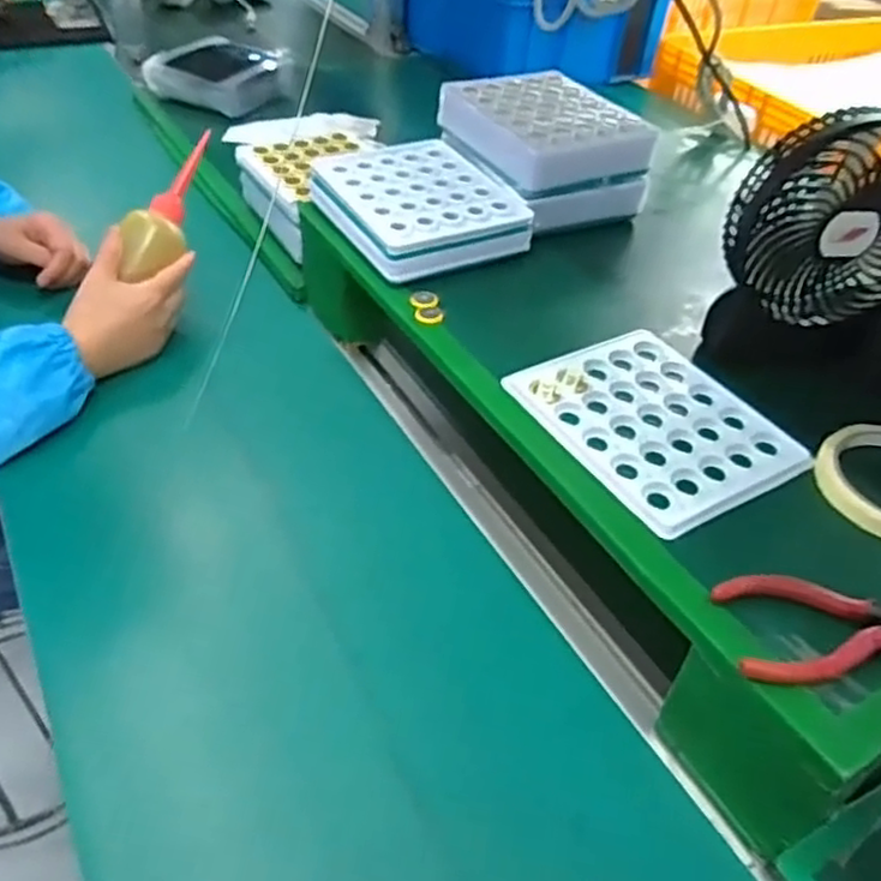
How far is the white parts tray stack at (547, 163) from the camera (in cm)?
70.5
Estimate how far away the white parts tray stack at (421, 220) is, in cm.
66.6
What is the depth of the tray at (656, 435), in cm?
51.1
